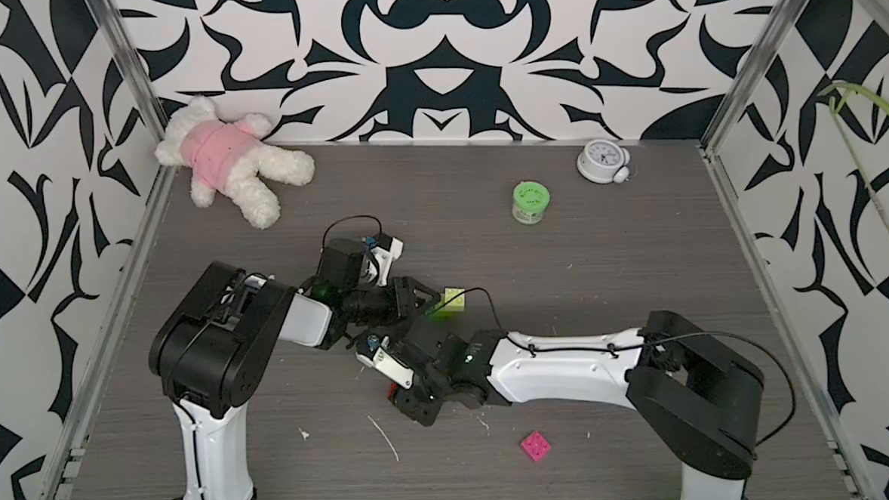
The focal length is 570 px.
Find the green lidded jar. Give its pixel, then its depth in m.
(530, 198), 1.080 m
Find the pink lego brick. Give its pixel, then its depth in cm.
(535, 446), 82.1 cm
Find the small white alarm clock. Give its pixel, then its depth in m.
(604, 161), 1.156 m
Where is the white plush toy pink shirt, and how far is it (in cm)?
(221, 155), 108.0 cm
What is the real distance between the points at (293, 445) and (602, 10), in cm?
90.4
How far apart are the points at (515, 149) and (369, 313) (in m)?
0.560
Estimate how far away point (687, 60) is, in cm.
112.7
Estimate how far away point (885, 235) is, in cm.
78.1
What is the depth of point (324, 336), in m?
0.743
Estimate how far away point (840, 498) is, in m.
0.806
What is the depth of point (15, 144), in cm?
82.1
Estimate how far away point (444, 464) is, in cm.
82.6
